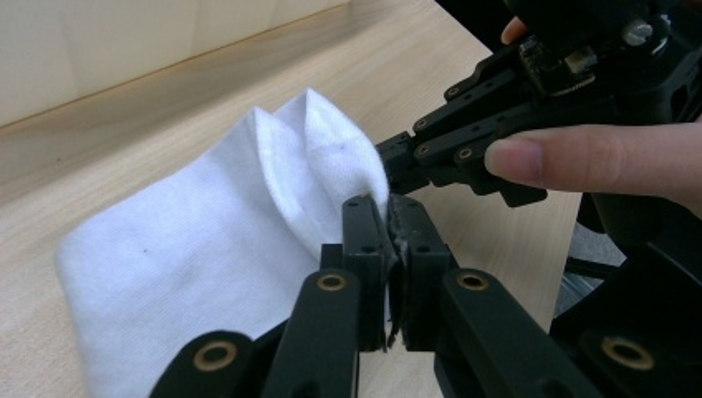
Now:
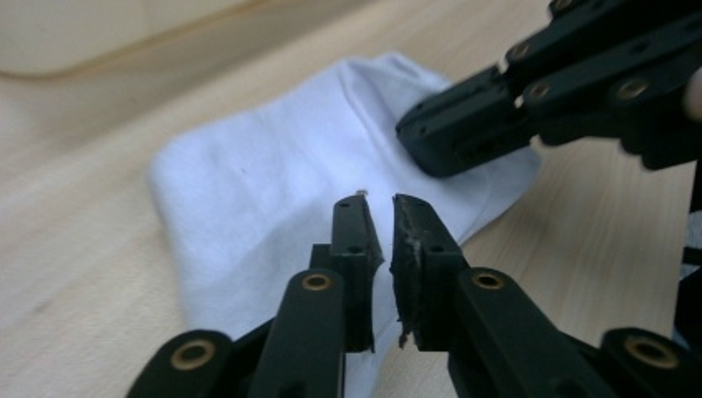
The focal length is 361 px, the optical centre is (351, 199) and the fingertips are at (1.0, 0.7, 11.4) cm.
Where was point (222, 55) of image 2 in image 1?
[154, 112]
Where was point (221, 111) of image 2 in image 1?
[150, 170]
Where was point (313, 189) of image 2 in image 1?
[226, 255]
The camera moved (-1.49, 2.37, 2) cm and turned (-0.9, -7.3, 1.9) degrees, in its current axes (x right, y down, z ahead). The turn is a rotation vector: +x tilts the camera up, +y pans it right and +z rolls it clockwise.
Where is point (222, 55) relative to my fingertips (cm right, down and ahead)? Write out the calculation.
Same point in image 1: (154, 112)
Lens distortion: small
With the camera's turn undone = (154, 112) rotated by (0.9, 7.3, -1.9) degrees = (207, 117)
Shift in y = 117 - 55 = 62 px
Pixels from centre = 117 - 199 = -82 px
Depth = (focal length · move down - pixels from centre · move ahead) / shift = (361 · 2.37 - (-82) · 2) / 62 = (855.57 - (-164)) / 62 = 1019.57 / 62 = 16.4 cm
Right of the camera = (x - centre x) · depth / focal length = (222 - 351) · 16.4 / 361 = -5.9 cm
Down from the camera = (y - centre y) · depth / focal length = (55 - 199) · 16.4 / 361 = -6.5 cm
From the fingertips = (right, down, depth) - fingertips = (-5.9, -6.5, 16.4) - (1.0, 0.7, 11.4) = (-6.9, -7.2, 5.0) cm
Between the fingers? no
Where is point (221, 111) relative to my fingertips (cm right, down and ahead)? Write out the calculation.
Same point in image 1: (150, 170)
Lens distortion: small
With the camera's turn undone = (150, 170) rotated by (0.9, 7.3, -1.9) degrees = (205, 172)
Shift in y = 172 - 111 = 61 px
Pixels from centre = 172 - 199 = -27 px
Depth = (focal length · move down - pixels from centre · move ahead) / shift = (361 · 2.37 - (-27) · 2) / 61 = (855.57 - (-54)) / 61 = 909.57 / 61 = 14.9 cm
Right of the camera = (x - centre x) · depth / focal length = (221 - 351) · 14.9 / 361 = -5.4 cm
Down from the camera = (y - centre y) · depth / focal length = (111 - 199) · 14.9 / 361 = -3.6 cm
From the fingertips = (right, down, depth) - fingertips = (-5.4, -3.6, 14.9) - (1.0, 0.7, 11.4) = (-6.4, -4.3, 3.5) cm
Between the fingers? no
